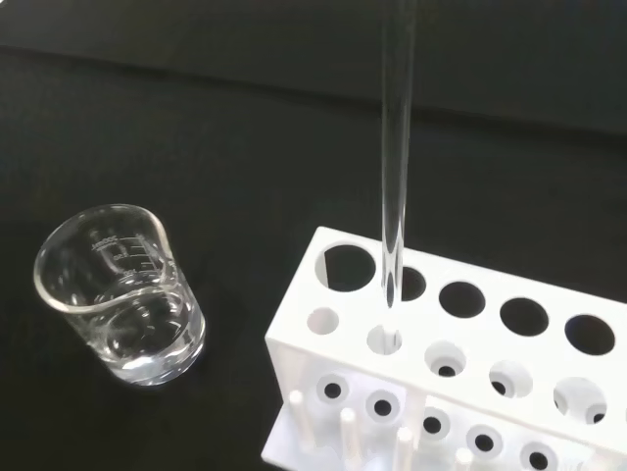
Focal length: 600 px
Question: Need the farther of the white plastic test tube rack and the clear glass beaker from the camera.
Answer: clear glass beaker

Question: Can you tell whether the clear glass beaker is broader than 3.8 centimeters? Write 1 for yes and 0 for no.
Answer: 1

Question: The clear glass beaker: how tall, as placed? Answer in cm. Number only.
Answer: 10.0

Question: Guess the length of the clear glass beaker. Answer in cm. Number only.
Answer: 11.1

